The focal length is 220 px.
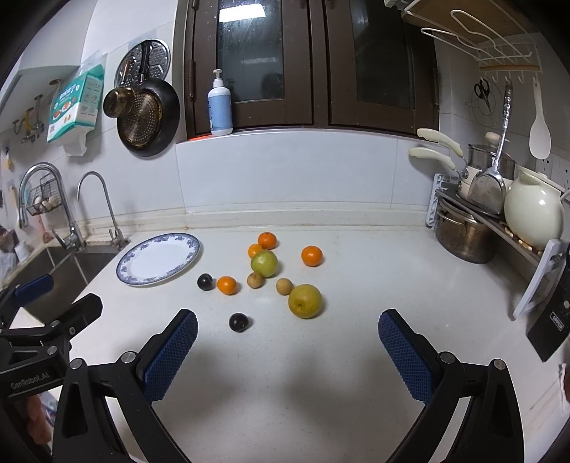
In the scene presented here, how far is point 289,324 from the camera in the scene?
0.985 ft

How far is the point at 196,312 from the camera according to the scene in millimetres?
318

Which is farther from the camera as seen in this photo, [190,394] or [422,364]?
[190,394]

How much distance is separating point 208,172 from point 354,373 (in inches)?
21.52

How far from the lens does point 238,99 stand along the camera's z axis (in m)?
0.497

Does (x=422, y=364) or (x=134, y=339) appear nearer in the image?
(x=422, y=364)

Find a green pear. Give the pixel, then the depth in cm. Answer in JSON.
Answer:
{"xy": [263, 263], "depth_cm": 37.5}

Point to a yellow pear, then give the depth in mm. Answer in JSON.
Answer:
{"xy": [305, 301], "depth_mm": 290}

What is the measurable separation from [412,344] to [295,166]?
509 millimetres

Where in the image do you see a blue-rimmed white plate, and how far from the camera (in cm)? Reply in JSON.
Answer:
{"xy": [158, 259], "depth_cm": 44.8}

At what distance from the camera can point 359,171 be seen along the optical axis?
1.711ft

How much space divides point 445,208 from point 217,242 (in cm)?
56.8

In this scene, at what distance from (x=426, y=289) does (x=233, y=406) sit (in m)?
0.366

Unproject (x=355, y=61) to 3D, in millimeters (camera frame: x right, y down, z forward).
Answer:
(180, -496, 417)

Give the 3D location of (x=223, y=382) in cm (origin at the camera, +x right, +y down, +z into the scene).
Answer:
(-7.7, 16.3, 21.7)

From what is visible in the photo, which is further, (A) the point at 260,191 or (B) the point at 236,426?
(A) the point at 260,191

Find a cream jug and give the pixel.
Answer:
(534, 210)

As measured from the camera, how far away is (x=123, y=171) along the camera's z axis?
518mm

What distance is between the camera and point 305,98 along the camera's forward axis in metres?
0.487

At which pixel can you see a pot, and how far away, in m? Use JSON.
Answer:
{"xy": [463, 232], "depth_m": 0.391}

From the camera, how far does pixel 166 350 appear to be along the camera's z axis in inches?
2.85

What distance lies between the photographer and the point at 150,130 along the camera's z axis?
42.5 cm
